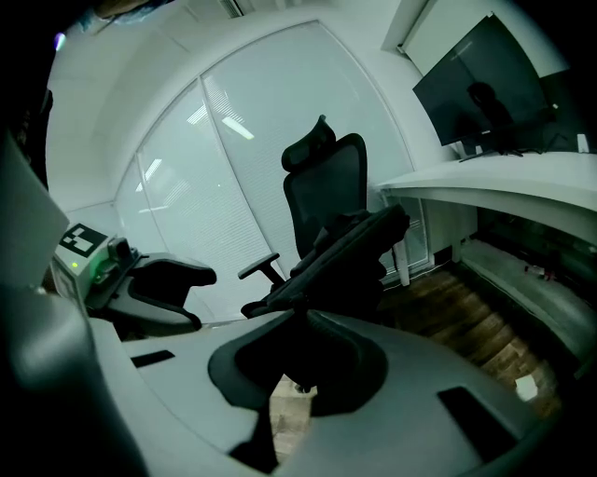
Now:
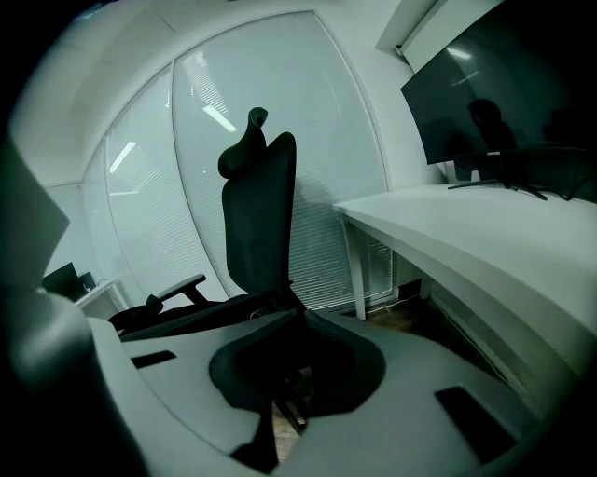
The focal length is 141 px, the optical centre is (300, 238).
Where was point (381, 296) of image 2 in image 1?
[420, 264]
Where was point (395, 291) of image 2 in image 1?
[431, 258]
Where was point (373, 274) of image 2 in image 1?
[411, 245]
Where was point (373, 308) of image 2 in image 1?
[414, 275]
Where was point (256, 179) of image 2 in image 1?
[326, 168]
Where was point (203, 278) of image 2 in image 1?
[277, 255]
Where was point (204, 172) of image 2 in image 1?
[259, 172]
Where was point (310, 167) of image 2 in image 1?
hidden
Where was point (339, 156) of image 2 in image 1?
[371, 147]
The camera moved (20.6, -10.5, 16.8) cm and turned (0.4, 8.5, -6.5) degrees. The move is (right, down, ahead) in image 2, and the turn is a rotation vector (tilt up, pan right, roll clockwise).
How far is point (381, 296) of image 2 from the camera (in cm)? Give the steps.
In image 1: (420, 264)
Lens distortion: too large to triangulate
Estimated depth ≈ 92.2 cm
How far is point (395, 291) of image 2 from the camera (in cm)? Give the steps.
In image 1: (431, 258)
Lens distortion: too large to triangulate
Estimated depth ≈ 90.0 cm
